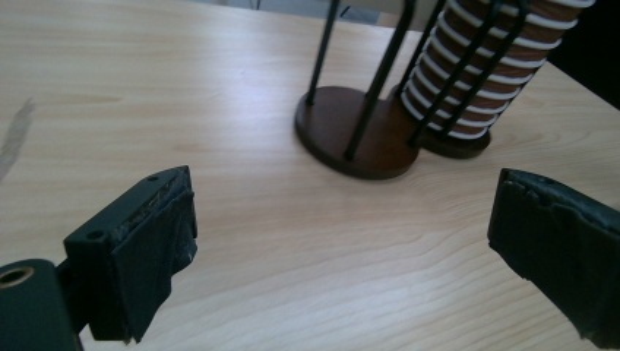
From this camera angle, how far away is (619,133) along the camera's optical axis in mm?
430

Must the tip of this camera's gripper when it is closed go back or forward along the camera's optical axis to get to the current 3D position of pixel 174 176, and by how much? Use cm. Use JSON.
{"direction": "back", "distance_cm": 3.1}

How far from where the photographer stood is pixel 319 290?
0.171 m

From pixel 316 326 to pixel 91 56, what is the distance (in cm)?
27.0

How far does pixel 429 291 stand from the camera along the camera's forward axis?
0.187 metres

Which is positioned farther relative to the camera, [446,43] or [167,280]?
[446,43]

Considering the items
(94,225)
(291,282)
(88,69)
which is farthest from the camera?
(88,69)

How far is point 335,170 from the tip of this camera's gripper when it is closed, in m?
0.125

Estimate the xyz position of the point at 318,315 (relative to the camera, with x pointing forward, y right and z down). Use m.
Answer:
(0.162, 0.004, 0.071)

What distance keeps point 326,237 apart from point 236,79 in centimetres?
17.2

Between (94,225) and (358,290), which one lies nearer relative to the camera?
(94,225)

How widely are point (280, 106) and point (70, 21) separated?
0.206 metres

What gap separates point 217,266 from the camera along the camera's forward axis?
165 millimetres

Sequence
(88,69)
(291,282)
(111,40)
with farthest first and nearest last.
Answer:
(111,40)
(88,69)
(291,282)

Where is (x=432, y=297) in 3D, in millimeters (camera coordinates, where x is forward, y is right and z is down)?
(185, 71, 71)

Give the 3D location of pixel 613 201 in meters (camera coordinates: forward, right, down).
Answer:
(0.308, 0.296, 0.025)

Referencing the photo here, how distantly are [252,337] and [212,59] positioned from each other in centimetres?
24.9

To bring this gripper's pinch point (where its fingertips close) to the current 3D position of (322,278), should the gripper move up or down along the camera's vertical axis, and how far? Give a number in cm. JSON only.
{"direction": "down", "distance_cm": 5.0}

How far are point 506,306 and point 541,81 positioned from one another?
451 millimetres

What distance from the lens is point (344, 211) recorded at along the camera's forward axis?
213 mm

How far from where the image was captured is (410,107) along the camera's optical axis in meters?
0.290

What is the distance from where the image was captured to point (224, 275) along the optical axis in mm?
163

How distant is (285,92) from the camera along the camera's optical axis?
29.1 centimetres

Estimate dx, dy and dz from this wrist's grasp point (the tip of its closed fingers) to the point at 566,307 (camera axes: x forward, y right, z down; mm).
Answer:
(-42, 49, 23)

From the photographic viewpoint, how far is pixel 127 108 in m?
0.227

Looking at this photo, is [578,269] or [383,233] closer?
[578,269]

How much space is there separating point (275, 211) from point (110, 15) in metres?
0.271
